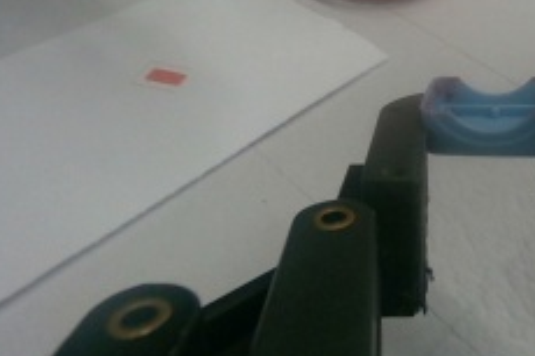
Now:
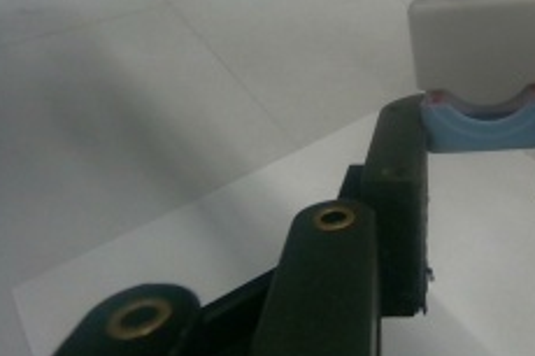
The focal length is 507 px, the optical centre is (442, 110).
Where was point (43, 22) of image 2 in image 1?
out of view
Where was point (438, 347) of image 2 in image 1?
[183, 113]
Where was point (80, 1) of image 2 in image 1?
out of view
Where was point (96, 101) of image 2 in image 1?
out of view
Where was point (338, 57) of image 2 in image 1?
out of view
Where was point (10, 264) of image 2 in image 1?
out of view
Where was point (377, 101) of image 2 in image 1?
out of view
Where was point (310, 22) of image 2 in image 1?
out of view
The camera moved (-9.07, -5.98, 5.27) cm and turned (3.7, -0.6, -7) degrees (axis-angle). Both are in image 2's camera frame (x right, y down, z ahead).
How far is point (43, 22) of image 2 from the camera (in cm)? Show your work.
Match in image 1: out of view, so can't triangulate
Depth by eye ≈ 20.3 cm
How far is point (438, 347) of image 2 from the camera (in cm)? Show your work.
Match in image 1: (183, 113)
Lens distortion: small
Corrected for the turn = (183, 113) rotated by (-3.7, 0.6, 7) degrees = (189, 114)
Shift in x = 189 - 438 = -249 px
Pixels from centre = 189 - 442 = -253 px
Depth = (focal length * move right - pixels from centre * move ahead) / shift = (507 * (-9.07) - (-253) * 5.27) / (-249) = (-4598.49 - (-1333.31)) / (-249) = -3265.18 / (-249) = 13.1 cm
